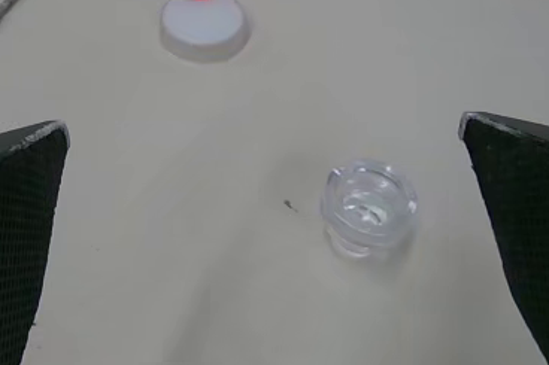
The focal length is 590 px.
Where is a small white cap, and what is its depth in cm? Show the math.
Location: (205, 26)
Opposite edges: (161, 25), (248, 25)
Size in the image = 248 − 161 = 87 px
Physical size ≈ 3.8 cm
Depth = focal length × physical size ÷ size in the image = 590 × 3.8 ÷ 87 = 25.8 cm
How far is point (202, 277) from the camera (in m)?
0.181
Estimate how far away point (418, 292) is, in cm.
17.5
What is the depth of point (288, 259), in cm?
18.6
